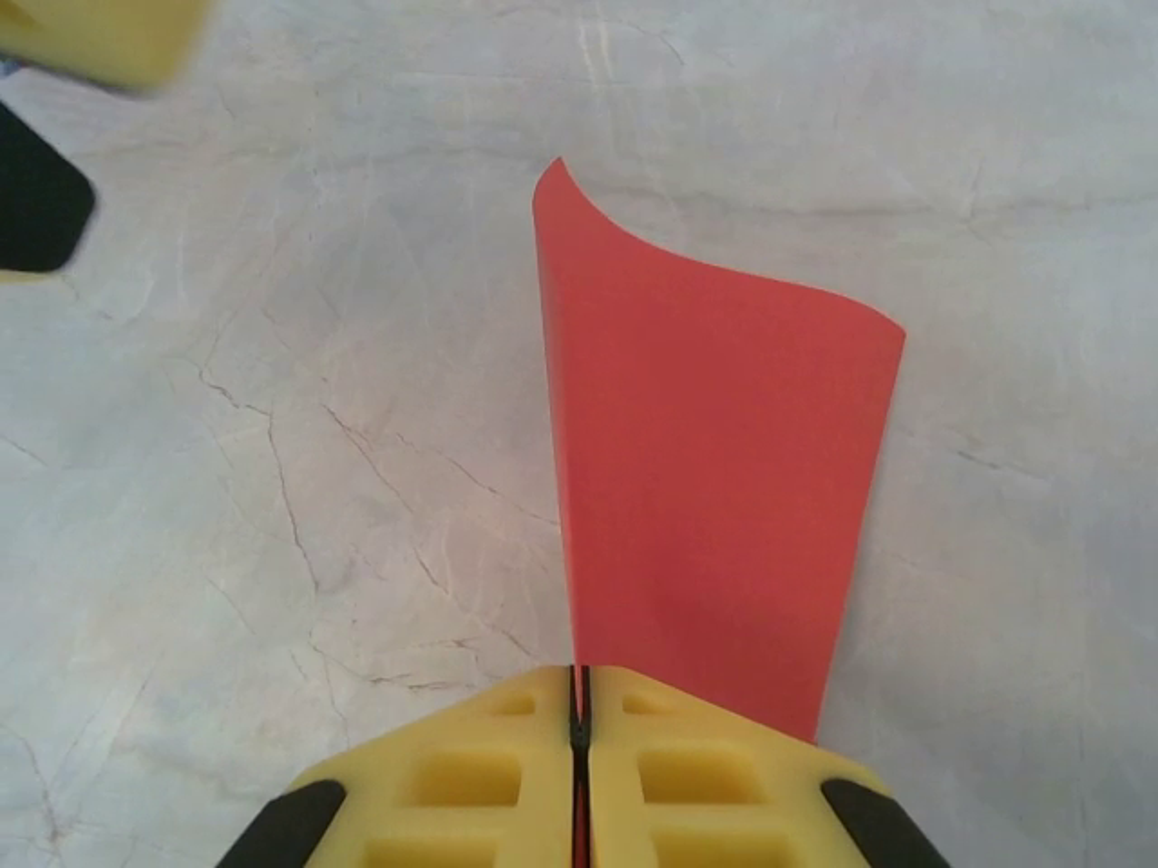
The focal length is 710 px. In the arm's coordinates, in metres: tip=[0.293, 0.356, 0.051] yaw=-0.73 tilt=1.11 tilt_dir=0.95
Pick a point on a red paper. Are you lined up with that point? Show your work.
Red paper: pixel (715, 507)
Spot straight below the gripper: (630, 769)
Error right in the picture ≈ 0.020 m
Error up in the picture ≈ 0.049 m
Picture right, in the arm's axes = (cos(yaw), sin(yaw)) = (cos(-0.73), sin(-0.73)) = (0.745, -0.667)
Picture up, in the arm's axes = (-sin(yaw), cos(yaw)) = (0.667, 0.745)
Move = error right × picture right + error up × picture up = 0.020 × (0.745, -0.667) + 0.049 × (0.667, 0.745) = (0.048, 0.023) m
Goal = tip + move = (0.293, 0.356) + (0.048, 0.023) = (0.341, 0.379) m
Length of the move = √(0.048² + 0.023²) = 0.053 m
Lined up (within 0.02 m)? 0.053 ≥ 0.02, so no
